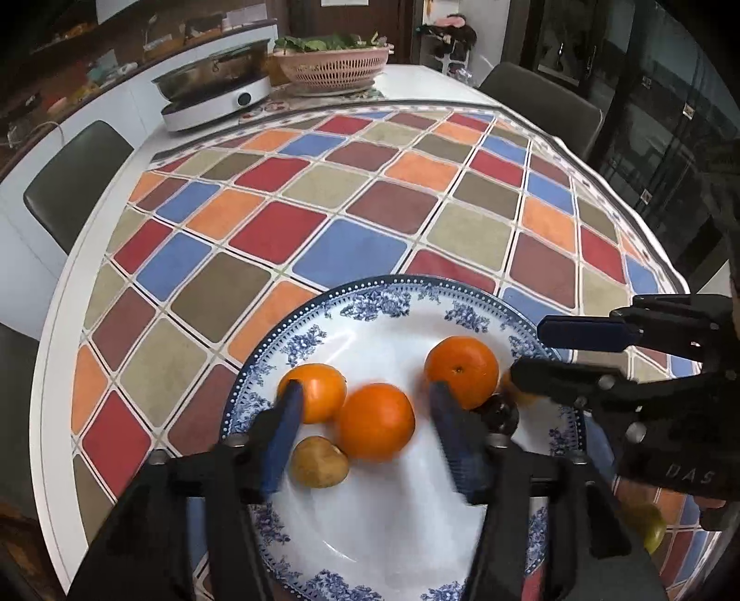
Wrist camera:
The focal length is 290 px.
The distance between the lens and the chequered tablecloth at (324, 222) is 9.3 inches.
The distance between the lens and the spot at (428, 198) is 10.1 inches.
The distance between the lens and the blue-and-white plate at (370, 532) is 4.7 inches.
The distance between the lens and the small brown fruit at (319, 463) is 4.8 inches.
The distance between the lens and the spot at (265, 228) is 9.3 inches.
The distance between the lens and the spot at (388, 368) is 6.6 inches.
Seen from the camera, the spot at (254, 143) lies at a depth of 13.1 inches.
